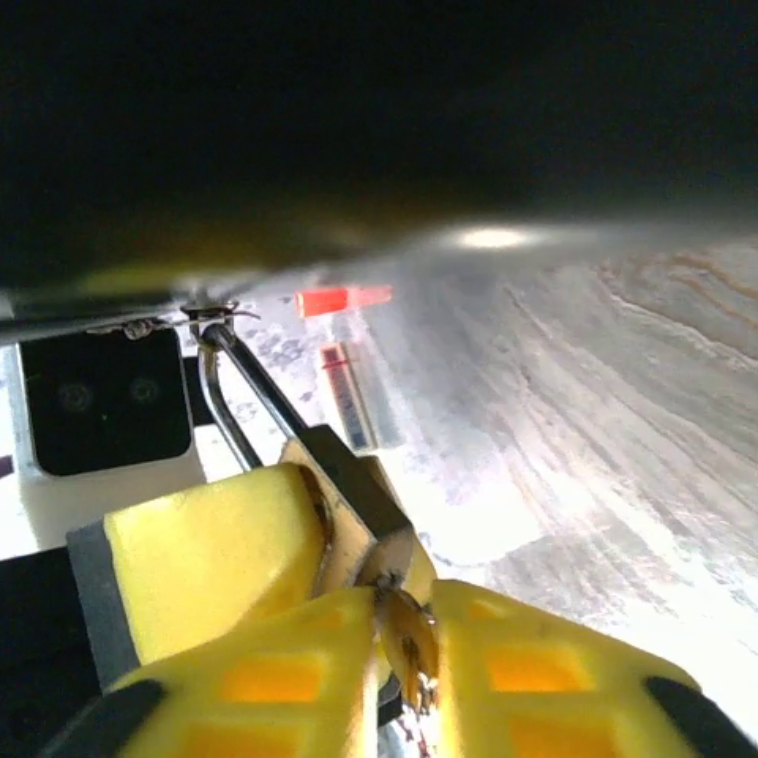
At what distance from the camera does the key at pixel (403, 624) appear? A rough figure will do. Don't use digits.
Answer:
nine centimetres
